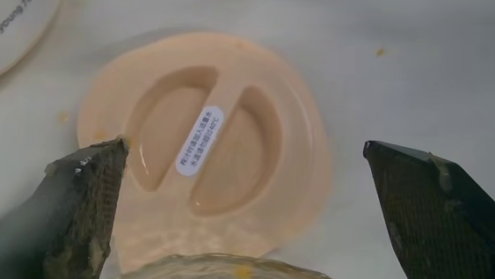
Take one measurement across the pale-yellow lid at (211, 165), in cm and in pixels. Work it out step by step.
Physical size ≈ 12.8 cm
Edges: (169, 38), (241, 254)
Size in the image = √((241 − 169)² + (254 − 38)²) = 228 px
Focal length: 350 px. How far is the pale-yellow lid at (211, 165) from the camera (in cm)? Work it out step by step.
Distance from the camera = focal length × physical size ÷ size in the image = 350 × 12.8 ÷ 228 = 19.6 cm
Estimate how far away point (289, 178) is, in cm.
18.2
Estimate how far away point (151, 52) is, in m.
0.20
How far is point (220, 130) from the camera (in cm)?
18.5
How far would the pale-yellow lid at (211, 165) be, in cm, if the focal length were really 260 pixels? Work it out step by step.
Distance from the camera = focal length × physical size ÷ size in the image = 260 × 12.8 ÷ 228 = 14.6 cm
